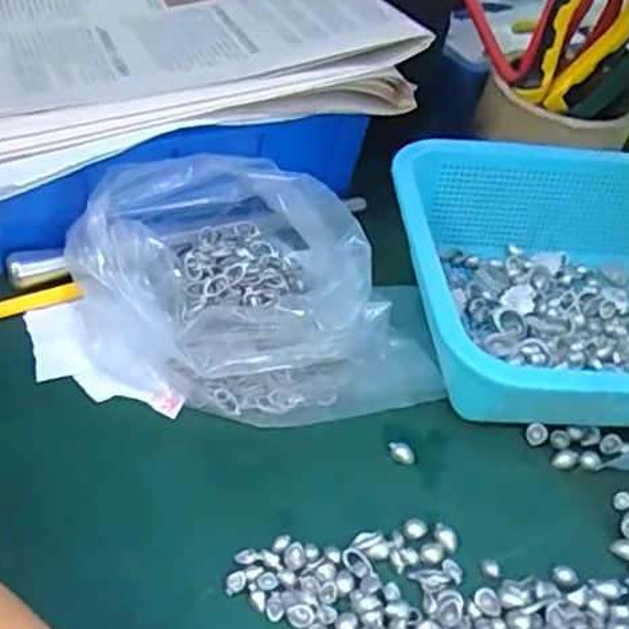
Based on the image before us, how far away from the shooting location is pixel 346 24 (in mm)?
433

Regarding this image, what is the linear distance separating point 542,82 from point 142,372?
30.3 centimetres

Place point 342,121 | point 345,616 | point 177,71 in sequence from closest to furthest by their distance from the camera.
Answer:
1. point 345,616
2. point 177,71
3. point 342,121

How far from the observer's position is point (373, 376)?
0.419 meters

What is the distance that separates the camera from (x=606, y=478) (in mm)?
408

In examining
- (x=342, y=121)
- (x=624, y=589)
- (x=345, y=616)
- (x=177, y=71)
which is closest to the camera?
(x=345, y=616)

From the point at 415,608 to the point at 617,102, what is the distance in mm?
320

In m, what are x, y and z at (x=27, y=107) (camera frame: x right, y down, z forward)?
(-0.145, -0.104, 0.367)

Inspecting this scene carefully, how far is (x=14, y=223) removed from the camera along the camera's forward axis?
43.0 centimetres

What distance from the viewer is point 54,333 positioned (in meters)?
0.413

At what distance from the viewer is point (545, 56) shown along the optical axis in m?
0.466

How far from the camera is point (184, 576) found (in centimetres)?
33.2

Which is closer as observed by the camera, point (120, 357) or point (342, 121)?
point (120, 357)

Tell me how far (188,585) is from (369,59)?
0.292 metres

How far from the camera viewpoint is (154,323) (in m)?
0.389

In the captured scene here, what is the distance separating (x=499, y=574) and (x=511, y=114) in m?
0.286

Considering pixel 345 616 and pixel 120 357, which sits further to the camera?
pixel 120 357

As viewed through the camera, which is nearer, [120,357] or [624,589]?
[624,589]

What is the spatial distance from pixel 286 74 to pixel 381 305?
13.9cm

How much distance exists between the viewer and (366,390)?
41.7 centimetres

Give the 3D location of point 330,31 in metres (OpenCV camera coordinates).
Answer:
(0.009, -0.161, 0.427)

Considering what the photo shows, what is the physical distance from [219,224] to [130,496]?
179 millimetres

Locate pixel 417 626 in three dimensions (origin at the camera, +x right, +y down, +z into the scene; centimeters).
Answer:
(4.4, 13.4, 33.3)
